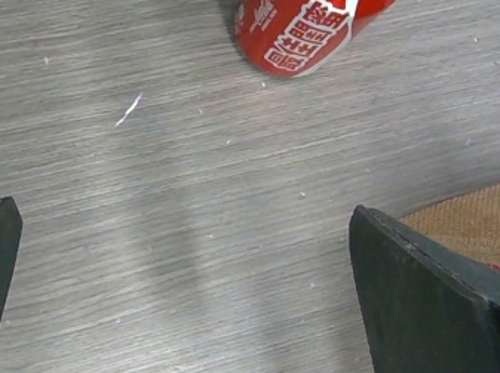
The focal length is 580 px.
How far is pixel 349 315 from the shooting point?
0.349 metres

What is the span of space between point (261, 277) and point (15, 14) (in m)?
0.209

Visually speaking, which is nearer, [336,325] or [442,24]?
[336,325]

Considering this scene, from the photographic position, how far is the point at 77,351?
30.8cm

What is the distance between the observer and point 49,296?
0.307m

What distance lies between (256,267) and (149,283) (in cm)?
6.2

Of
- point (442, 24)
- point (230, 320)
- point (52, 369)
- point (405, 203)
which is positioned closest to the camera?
point (52, 369)

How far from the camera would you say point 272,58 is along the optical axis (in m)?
0.327

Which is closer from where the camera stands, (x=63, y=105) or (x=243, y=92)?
(x=63, y=105)

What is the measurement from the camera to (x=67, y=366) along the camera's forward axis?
0.305 m

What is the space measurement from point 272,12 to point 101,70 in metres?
0.108

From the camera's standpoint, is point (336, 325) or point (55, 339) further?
point (336, 325)

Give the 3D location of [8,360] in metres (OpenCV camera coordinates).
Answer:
(-0.126, 0.091, 0.298)

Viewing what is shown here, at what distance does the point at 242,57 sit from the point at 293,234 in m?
0.111

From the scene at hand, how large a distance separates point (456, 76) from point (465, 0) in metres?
0.055

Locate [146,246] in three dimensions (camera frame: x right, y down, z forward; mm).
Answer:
(-58, 33, 324)

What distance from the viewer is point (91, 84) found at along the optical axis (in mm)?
327

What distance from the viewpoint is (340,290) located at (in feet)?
1.146

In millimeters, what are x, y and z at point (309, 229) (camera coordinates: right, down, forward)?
(34, 25, 349)

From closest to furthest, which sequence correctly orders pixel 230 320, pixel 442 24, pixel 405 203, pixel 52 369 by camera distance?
pixel 52 369 → pixel 230 320 → pixel 405 203 → pixel 442 24

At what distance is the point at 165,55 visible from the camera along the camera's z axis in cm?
34.1

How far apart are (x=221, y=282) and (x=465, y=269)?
0.235 metres

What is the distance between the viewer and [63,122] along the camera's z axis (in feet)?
1.052
